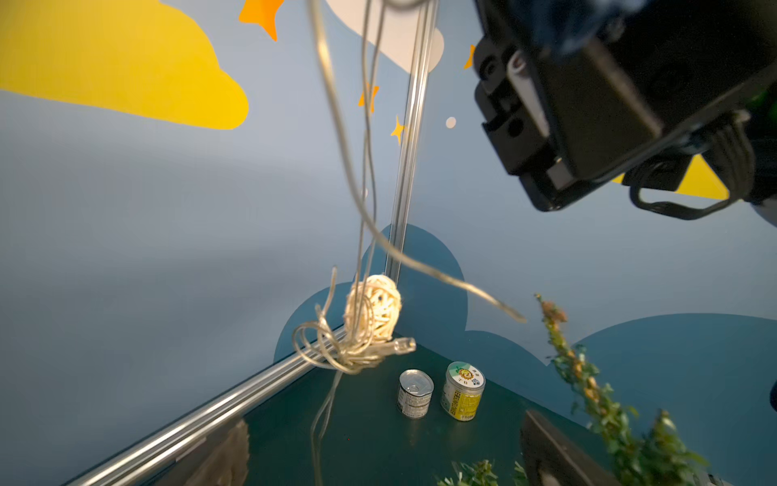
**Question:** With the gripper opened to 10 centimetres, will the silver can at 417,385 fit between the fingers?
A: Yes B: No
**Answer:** A

